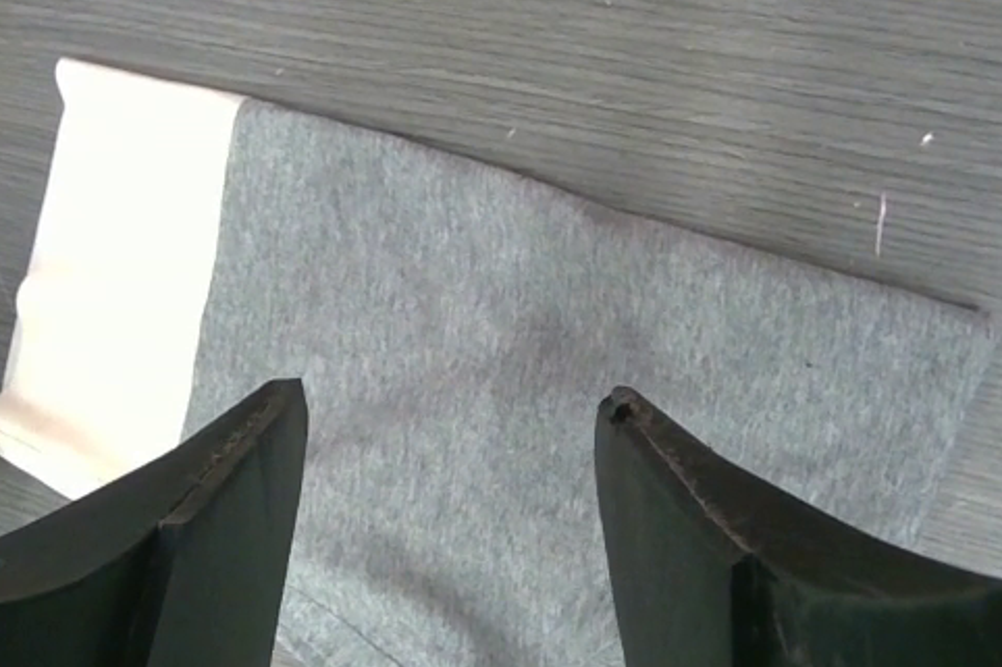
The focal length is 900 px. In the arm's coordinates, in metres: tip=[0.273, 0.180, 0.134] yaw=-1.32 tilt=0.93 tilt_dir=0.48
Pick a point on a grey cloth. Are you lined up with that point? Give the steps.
Grey cloth: at (431, 285)
Where the gripper would land, going straight down: (567, 367)
Offset right in the image: about -0.042 m
Offset up in the image: about 0.024 m
Image right, in the arm's axes = (cos(yaw), sin(yaw)) = (cos(-1.32), sin(-1.32)) = (0.248, -0.969)
Image up, in the arm's axes = (-sin(yaw), cos(yaw)) = (0.969, 0.248)
Move = offset right * image right + offset up * image up = -0.042 * (0.248, -0.969) + 0.024 * (0.969, 0.248) = (0.013, 0.047) m
Goal = tip + move = (0.273, 0.180) + (0.013, 0.047) = (0.286, 0.227) m
Length of the move = sqrt(0.013^2 + 0.047^2) = 0.049 m
Lined up (within 0.02 m)? 0.049 >= 0.02, so no
